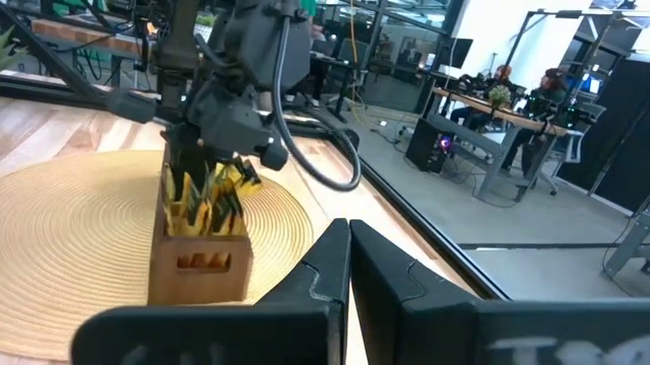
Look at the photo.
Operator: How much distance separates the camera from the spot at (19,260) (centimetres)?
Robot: 27.4 cm
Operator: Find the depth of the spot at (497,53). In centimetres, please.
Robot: 438.5 cm
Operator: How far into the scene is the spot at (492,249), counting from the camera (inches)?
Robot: 92.2 in
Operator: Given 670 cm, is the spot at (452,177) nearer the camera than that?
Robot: yes
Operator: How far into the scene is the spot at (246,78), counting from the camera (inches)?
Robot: 10.6 in
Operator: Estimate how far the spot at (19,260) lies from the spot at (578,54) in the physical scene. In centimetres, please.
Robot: 477.6 cm
